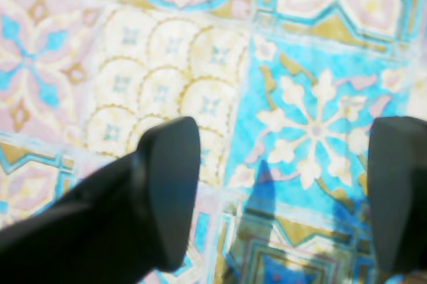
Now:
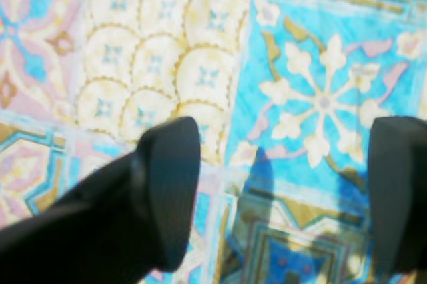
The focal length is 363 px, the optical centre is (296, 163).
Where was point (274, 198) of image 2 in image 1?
[269, 217]
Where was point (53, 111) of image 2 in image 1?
[64, 134]
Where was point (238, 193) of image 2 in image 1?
[236, 212]
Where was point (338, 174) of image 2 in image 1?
[329, 195]
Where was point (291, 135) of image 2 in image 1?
[286, 159]
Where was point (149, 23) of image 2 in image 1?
[157, 57]
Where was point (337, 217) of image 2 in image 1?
[327, 235]
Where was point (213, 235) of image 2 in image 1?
[211, 252]
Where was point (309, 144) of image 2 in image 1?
[302, 167]
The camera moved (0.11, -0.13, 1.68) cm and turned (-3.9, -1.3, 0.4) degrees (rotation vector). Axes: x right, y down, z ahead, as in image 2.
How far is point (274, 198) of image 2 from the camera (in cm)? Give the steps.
Match in image 1: (269, 217)
Lens distortion: small
Without the rotation = (269, 217) rotated by (3.9, 1.3, -0.4) degrees = (278, 192)
Disparity in y = 192 - 198 = -6 px, too small to triangulate
Depth by eye: about 19.2 cm
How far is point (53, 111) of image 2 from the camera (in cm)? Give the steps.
Match in image 1: (64, 134)
Lens distortion: small
Without the rotation = (64, 134) rotated by (3.9, 1.3, -0.4) degrees = (73, 111)
Disparity in x = 73 - 53 = 20 px
Pixels from centre = 73 - 296 = -223 px
Depth = (focal length * move right - pixels from centre * move ahead) / disparity = (363 * 0.11 - (-223) * 1.68) / 20 = (39.93 - (-374.64)) / 20 = 414.57 / 20 = 20.7 cm
